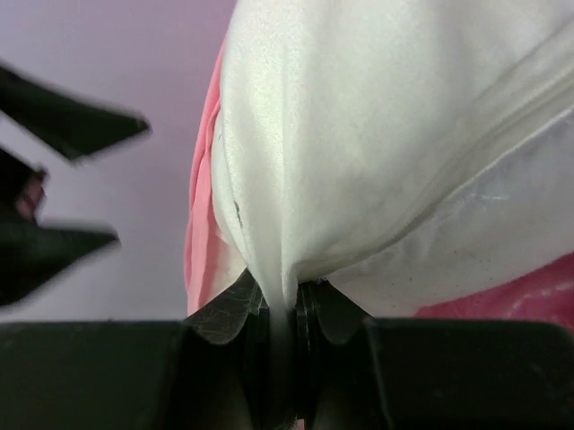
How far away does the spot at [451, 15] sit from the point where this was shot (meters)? 0.144 meters.
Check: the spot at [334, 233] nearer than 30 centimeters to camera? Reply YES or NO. YES.
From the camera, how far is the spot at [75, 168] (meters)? 0.537 meters.
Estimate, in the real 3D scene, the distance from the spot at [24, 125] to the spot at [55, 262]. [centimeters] 9.9 centimeters.
